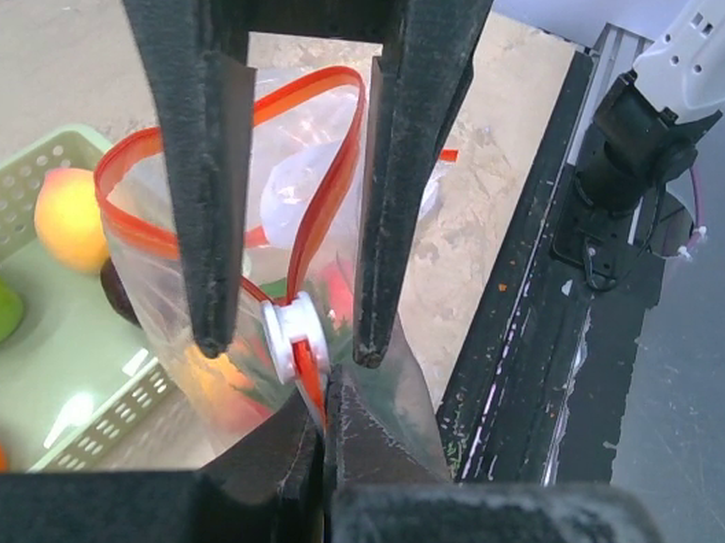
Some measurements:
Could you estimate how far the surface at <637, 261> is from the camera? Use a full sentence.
The estimated depth of the surface at <637, 261> from the camera is 524 millimeters.

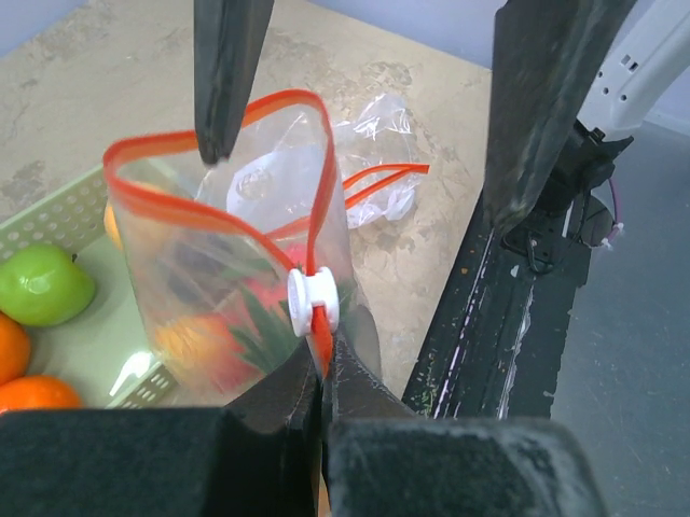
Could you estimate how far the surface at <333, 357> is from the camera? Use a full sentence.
The estimated depth of the surface at <333, 357> from the camera is 110 millimeters.

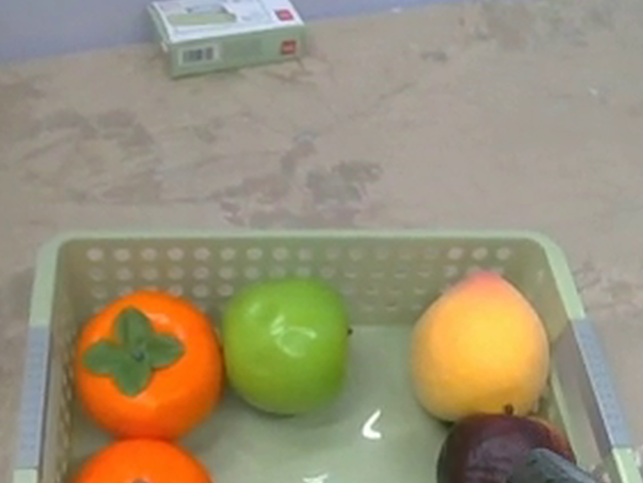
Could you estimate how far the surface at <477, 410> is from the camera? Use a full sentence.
The estimated depth of the surface at <477, 410> from the camera is 477 millimeters.

